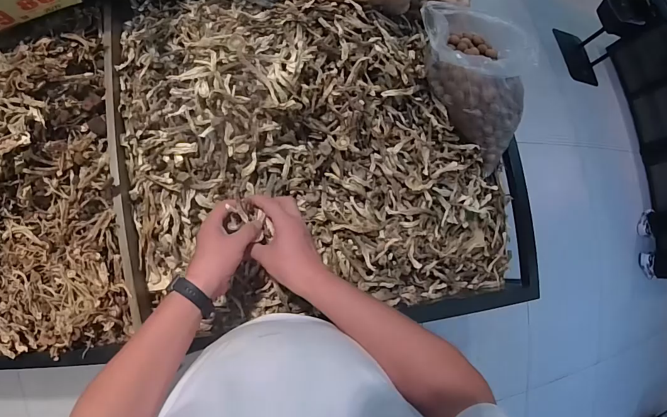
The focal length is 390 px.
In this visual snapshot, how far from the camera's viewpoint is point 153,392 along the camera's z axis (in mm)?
359

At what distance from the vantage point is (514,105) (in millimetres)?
642

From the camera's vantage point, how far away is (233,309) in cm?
62.6

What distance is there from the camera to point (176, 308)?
16.09 inches

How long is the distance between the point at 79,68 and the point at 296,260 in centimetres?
51.0

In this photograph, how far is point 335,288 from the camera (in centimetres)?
46.9

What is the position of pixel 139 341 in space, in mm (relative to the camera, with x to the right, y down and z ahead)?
(-218, 149, 379)

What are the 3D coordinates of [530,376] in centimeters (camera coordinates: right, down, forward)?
(108.4, 77.7, 170.4)

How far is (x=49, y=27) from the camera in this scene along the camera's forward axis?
542 millimetres

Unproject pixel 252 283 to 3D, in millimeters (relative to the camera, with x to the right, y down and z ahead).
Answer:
(-132, 123, 616)

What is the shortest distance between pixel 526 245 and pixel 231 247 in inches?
23.28

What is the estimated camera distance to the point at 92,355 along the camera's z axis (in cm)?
53.0

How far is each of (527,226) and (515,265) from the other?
86 mm

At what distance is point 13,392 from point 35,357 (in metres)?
1.31

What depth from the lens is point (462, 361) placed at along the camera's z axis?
393 mm

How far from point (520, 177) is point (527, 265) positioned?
0.17m

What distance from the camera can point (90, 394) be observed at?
1.022 feet

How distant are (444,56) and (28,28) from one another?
0.74 meters
